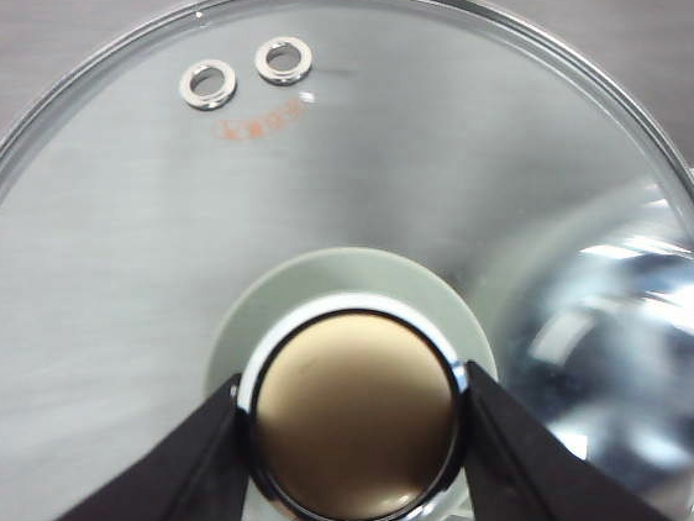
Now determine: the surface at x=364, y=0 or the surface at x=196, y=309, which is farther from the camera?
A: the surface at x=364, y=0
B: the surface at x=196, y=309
B: the surface at x=196, y=309
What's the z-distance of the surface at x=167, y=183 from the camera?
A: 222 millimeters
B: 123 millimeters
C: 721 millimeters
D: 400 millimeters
D: 400 millimeters
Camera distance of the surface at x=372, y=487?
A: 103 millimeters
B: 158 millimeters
A: 103 millimeters
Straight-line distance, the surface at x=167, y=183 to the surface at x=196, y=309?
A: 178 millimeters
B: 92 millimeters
B: 92 millimeters
